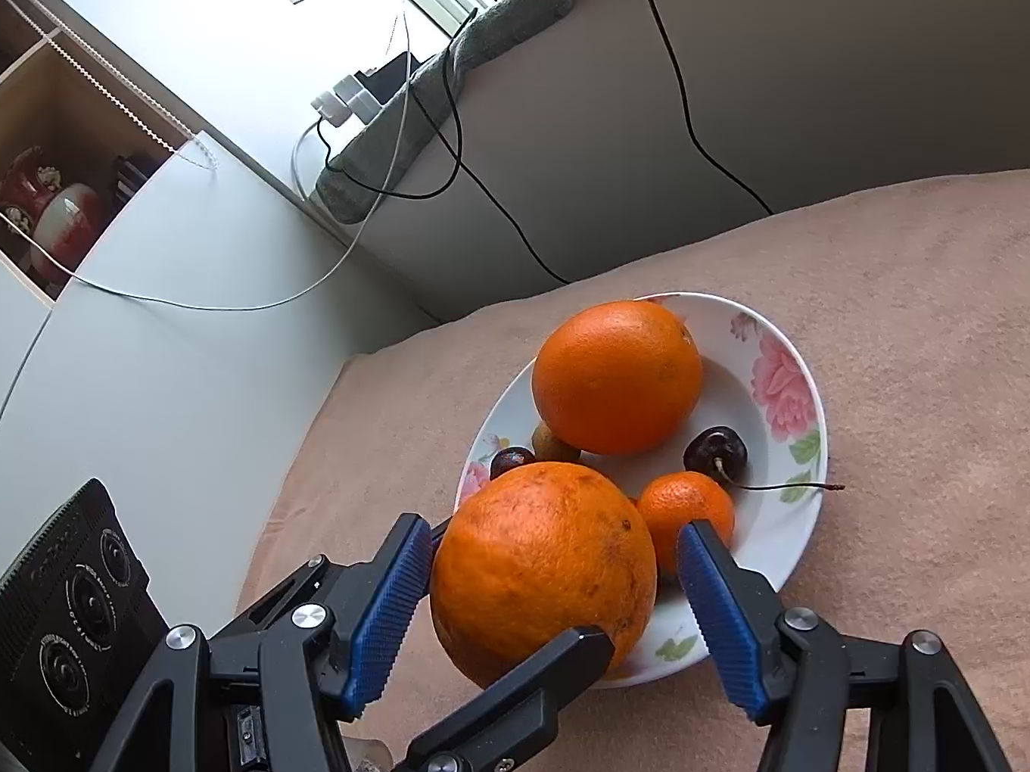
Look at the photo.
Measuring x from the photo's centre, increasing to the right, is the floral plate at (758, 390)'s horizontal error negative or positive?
positive
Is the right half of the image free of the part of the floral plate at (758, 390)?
no
